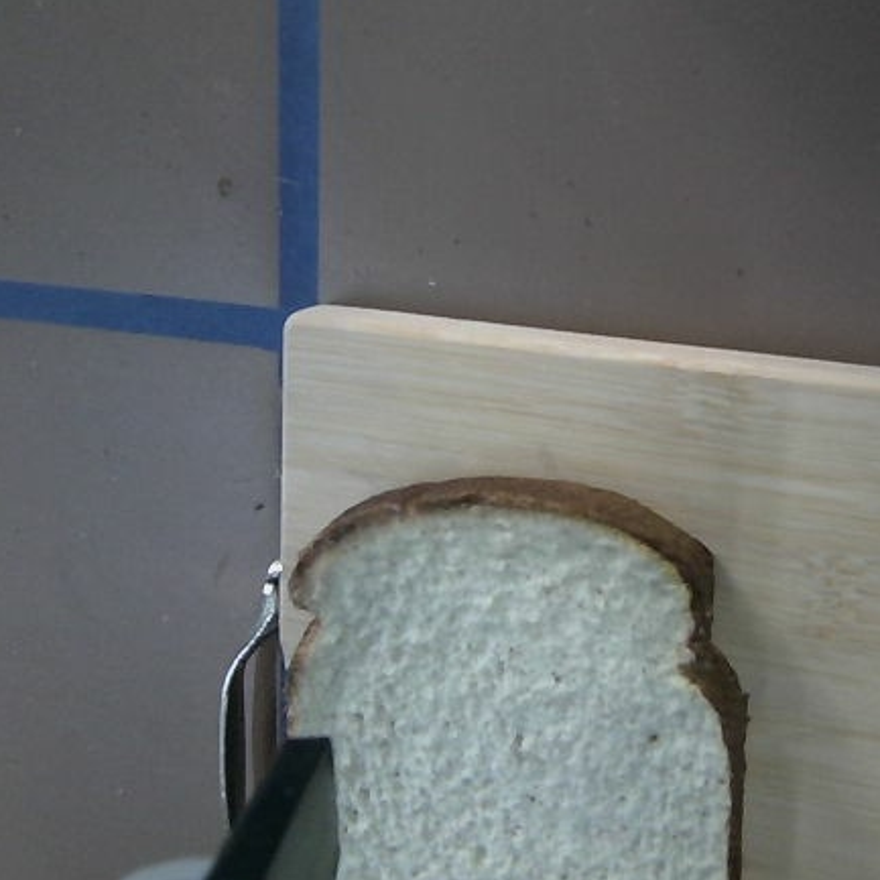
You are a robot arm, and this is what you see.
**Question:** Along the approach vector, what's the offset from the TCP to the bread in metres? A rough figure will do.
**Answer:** 0.04 m.

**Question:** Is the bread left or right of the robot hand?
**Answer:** Left.

